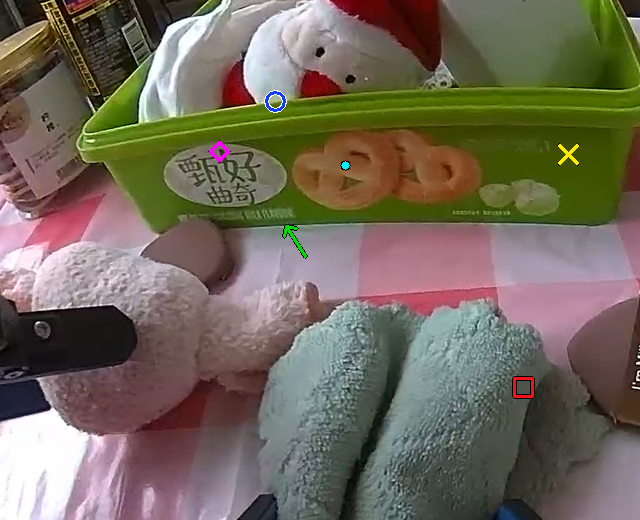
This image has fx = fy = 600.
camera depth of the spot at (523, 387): 0.13 m
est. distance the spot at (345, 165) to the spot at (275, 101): 0.04 m
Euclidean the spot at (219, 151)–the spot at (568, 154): 0.14 m
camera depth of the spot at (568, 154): 0.21 m
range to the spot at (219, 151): 0.25 m
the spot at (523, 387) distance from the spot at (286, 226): 0.17 m
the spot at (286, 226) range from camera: 0.28 m
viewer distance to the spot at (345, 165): 0.24 m
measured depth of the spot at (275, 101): 0.23 m
